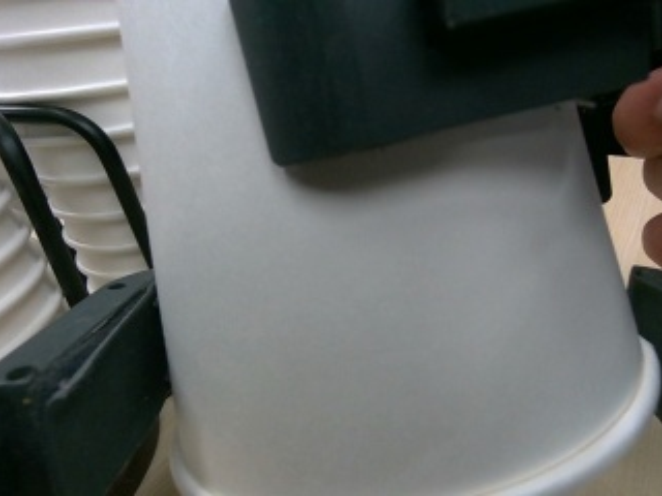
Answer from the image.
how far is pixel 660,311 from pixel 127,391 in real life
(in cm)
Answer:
8.7
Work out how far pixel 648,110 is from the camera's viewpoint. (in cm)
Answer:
9.3
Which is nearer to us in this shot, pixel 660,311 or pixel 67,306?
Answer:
pixel 660,311
